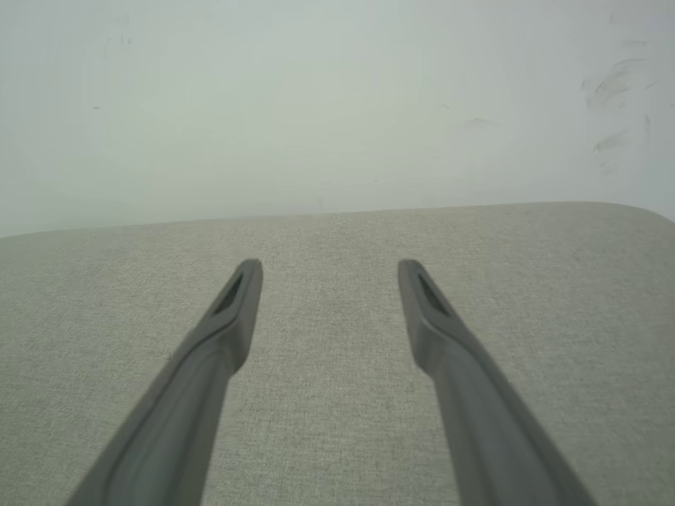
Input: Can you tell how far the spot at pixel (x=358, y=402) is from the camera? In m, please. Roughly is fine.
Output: 0.24 meters
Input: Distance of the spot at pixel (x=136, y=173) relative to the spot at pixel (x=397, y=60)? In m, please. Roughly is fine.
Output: 0.52 meters
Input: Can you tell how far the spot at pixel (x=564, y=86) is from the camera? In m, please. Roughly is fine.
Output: 0.51 meters
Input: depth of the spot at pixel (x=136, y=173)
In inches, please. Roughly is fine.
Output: 25 inches
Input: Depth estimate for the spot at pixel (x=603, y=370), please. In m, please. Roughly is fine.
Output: 0.24 meters
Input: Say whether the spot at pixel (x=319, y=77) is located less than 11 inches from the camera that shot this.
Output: no
